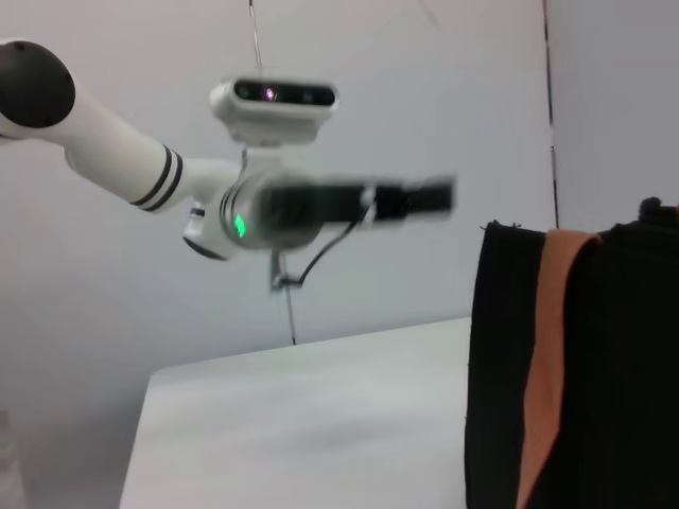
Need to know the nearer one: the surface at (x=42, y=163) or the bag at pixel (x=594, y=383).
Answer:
The closer one is the bag at pixel (x=594, y=383).
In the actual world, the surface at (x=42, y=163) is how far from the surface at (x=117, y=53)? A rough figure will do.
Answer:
17cm or so.
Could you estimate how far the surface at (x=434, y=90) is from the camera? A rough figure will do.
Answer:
89cm.
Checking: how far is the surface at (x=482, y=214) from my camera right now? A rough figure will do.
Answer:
Roughly 93cm.
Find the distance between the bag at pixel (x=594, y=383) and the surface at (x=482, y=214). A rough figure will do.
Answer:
Looks like 66cm.
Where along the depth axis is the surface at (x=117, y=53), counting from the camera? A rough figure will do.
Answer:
The camera is 81cm from the surface at (x=117, y=53).
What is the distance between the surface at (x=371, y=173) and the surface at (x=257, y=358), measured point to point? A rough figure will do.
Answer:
Roughly 30cm in a straight line.
